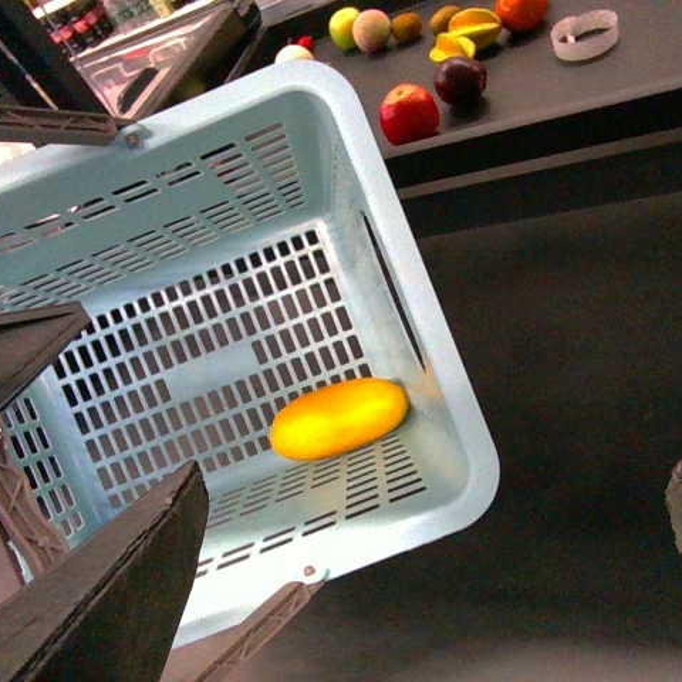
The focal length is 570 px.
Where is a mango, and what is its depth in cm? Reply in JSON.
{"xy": [337, 418], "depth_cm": 45.7}
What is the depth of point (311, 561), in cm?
32.7
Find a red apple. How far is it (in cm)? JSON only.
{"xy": [408, 112], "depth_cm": 87.2}
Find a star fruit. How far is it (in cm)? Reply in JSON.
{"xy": [469, 29], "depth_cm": 99.6}
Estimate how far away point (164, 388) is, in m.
0.513
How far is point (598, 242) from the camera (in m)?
0.644
